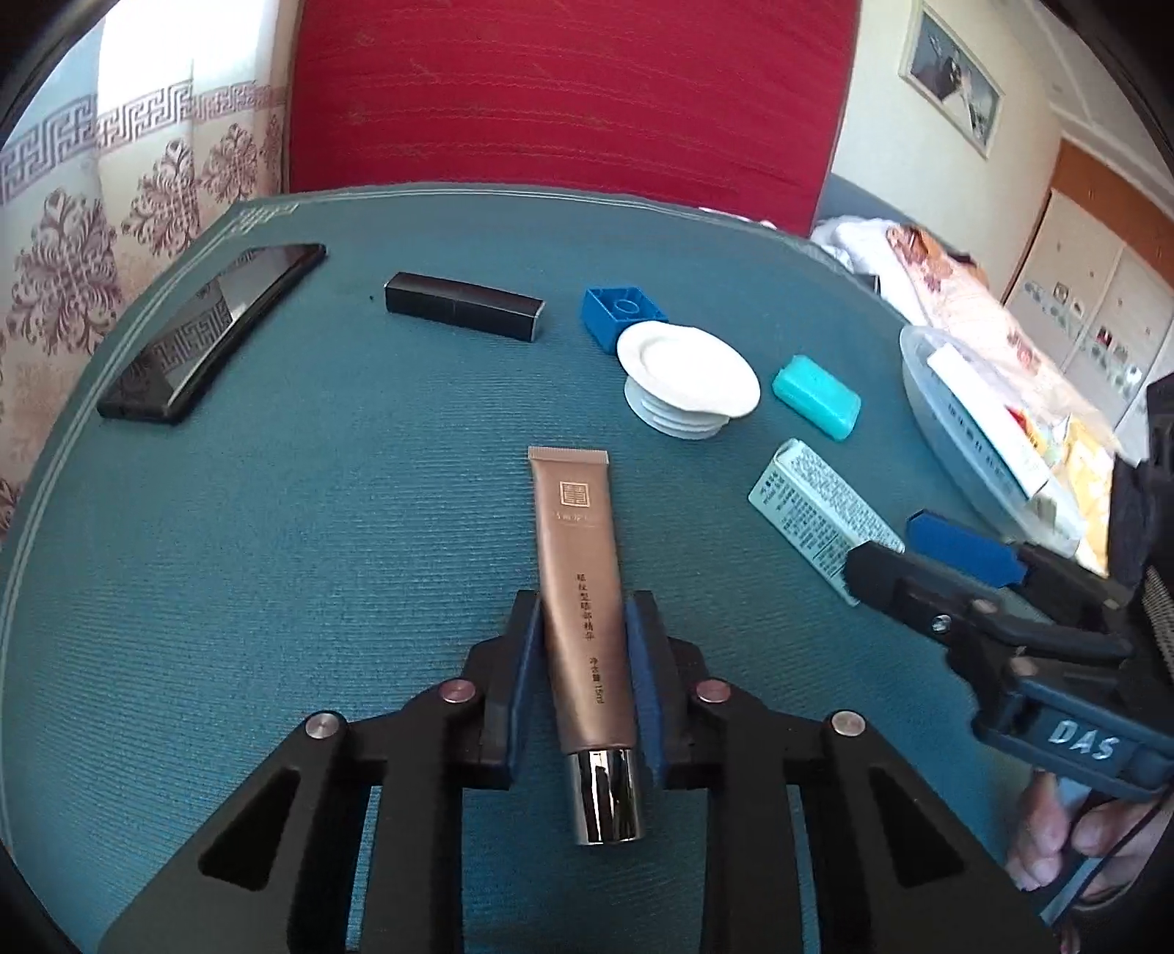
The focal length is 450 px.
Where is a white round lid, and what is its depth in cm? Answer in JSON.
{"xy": [690, 369], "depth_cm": 18.9}
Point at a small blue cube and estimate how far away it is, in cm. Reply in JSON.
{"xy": [609, 310], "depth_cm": 21.9}
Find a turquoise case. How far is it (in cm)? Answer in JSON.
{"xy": [800, 385], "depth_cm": 21.2}
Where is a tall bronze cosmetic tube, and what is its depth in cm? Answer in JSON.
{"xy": [572, 501], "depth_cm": 14.4}
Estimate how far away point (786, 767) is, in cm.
6.2
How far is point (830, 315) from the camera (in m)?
0.341
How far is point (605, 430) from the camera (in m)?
0.182
